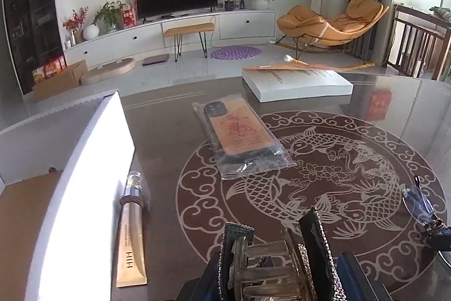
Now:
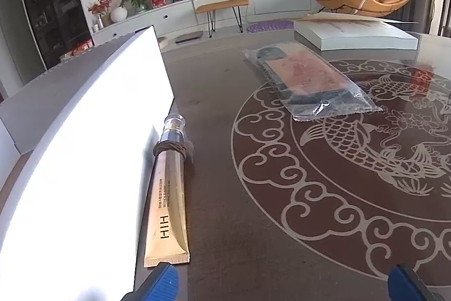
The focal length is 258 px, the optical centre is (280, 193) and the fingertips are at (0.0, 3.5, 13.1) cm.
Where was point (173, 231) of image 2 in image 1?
[135, 262]
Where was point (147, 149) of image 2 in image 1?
[115, 200]
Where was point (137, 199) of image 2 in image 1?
[110, 238]
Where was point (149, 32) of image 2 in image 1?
[115, 98]
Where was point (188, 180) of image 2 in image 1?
[145, 225]
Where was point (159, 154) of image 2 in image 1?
[124, 204]
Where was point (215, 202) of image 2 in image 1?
[163, 242]
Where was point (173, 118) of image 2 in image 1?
[133, 174]
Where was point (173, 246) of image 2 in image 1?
[135, 273]
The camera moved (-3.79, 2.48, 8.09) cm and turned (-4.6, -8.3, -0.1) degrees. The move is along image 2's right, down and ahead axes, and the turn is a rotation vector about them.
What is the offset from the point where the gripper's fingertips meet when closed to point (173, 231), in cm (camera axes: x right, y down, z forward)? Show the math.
Same point in image 1: (135, 262)
Lens distortion: too large to triangulate
Depth by eye ≈ 16.5 cm
Right of the camera ≈ -7.4 cm
Down from the camera ≈ 2.6 cm
From the fingertips = (right, down, depth) - fingertips = (-7.4, 2.6, 16.5) - (0.0, 3.5, 13.1) = (-7.4, -0.9, 3.4) cm
Between the fingers? no
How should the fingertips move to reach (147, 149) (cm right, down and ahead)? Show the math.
Same point in image 1: (115, 200)
Lens distortion: too large to triangulate
Depth by eye ≈ 20.6 cm
Right of the camera ≈ -11.9 cm
Down from the camera ≈ -3.9 cm
From the fingertips = (right, down, depth) - fingertips = (-11.9, -3.9, 20.6) - (0.0, 3.5, 13.1) = (-11.9, -7.4, 7.5) cm
Between the fingers? no
